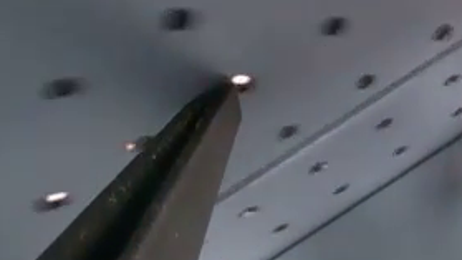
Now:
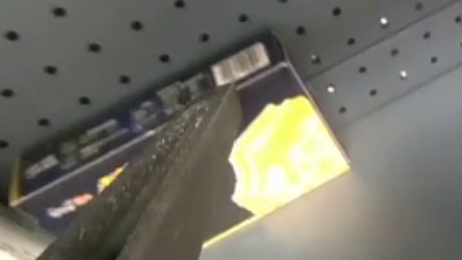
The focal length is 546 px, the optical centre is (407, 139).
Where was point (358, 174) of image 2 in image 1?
out of view
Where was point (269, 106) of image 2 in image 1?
out of view
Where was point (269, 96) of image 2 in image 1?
out of view
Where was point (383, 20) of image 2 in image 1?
hidden
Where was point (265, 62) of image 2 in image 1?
out of view
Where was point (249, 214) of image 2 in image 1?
out of view
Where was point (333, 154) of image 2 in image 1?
out of view
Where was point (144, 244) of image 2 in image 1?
on the gripper
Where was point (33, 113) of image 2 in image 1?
out of view
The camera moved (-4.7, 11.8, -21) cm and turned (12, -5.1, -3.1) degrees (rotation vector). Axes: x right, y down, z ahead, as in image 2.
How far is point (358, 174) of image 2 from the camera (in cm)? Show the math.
Match in image 1: out of view, so can't triangulate
Depth by eye ~ 37.2 cm
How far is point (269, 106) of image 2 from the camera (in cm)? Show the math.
Match in image 1: out of view, so can't triangulate
Depth by eye ~ 31.2 cm
